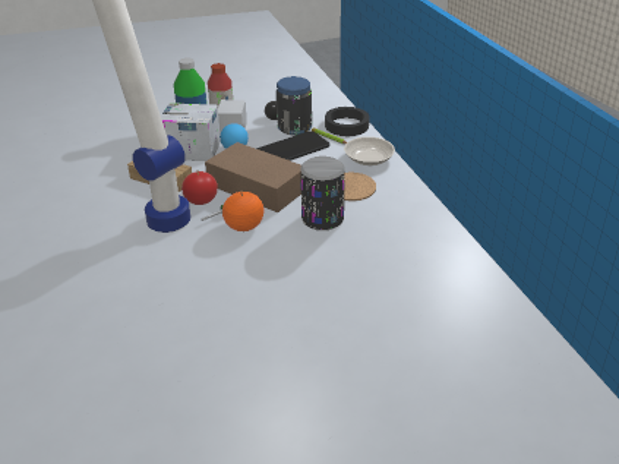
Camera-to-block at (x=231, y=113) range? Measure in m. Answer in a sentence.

From the lens, the block at (x=231, y=113) is about 1.37 meters away.

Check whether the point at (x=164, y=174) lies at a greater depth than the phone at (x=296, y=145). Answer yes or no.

No.

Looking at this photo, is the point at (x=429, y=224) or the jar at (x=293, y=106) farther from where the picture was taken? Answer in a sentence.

As for the point at (x=429, y=224) and the jar at (x=293, y=106), the farther away is the jar at (x=293, y=106).

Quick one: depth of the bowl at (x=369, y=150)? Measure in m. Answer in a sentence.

The depth of the bowl at (x=369, y=150) is 1.34 meters.

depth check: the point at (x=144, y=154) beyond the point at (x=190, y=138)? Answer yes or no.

No.

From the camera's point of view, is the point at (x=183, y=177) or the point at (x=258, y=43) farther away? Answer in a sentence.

For the point at (x=258, y=43) versus the point at (x=183, y=177), the deeper object is the point at (x=258, y=43).

